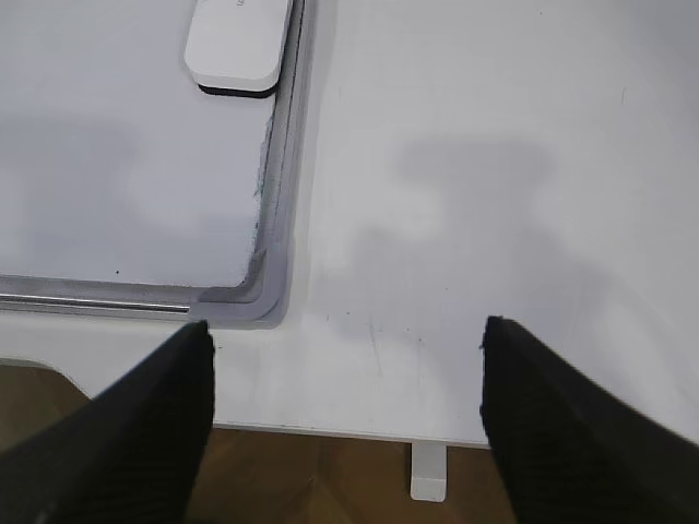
Distance of the small metal bracket at [428, 471] from the lens in centimeters? Leave out the unit.
31.5

Given 20 centimeters, is pixel [564, 332] nearer the camera than that? True or false?
False.

How far apart are the small metal bracket at [428, 471] and pixel [316, 247] in real space, point to point in centimeters? Leave out the unit.
14.7

